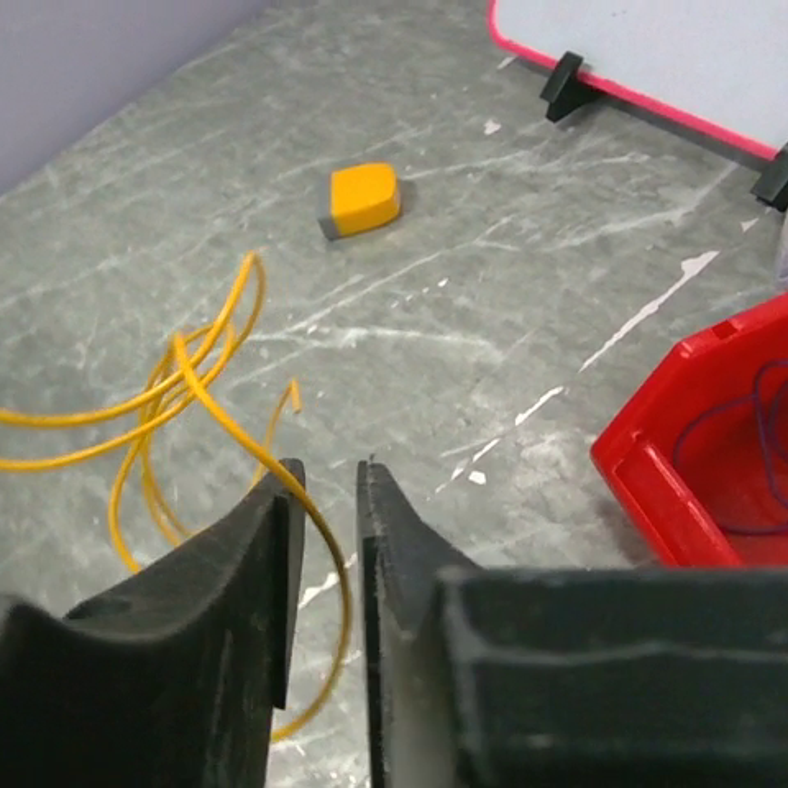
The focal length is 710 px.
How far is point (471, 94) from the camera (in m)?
0.51
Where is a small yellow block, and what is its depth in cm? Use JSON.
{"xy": [361, 204], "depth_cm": 44.8}
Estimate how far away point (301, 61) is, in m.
0.60
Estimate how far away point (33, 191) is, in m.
0.62
